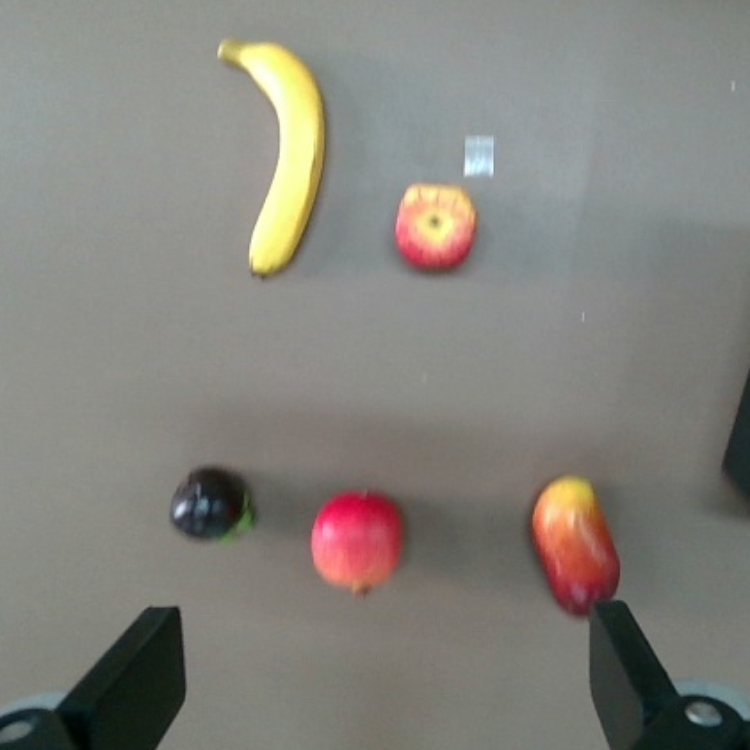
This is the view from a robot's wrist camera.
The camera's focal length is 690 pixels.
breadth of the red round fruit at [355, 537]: 3 inches
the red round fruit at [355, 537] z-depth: 22 inches
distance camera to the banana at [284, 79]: 21 inches
